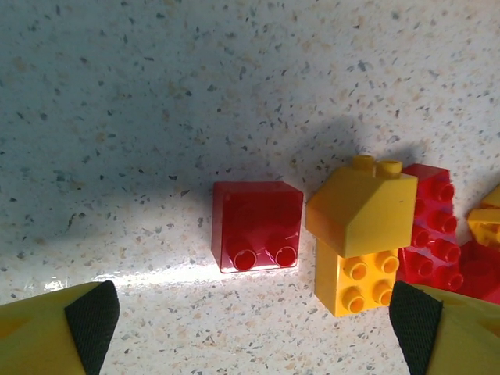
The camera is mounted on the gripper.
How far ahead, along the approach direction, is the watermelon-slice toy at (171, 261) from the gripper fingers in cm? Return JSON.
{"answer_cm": null}

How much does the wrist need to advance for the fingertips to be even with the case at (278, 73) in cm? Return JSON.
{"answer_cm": null}

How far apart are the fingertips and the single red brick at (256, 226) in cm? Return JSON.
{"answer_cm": 2.8}

